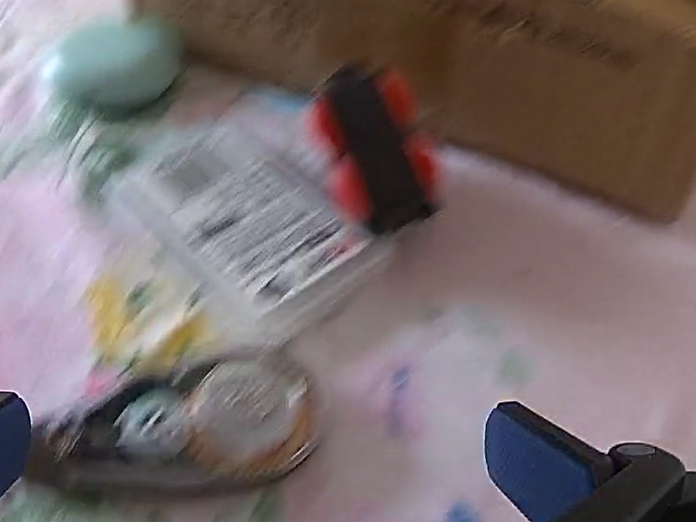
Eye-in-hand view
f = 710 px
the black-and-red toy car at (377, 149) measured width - 2.8 cm
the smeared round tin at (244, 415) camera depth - 18.1 cm
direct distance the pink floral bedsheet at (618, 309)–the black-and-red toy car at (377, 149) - 9.8 cm
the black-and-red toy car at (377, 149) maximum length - 5.3 cm
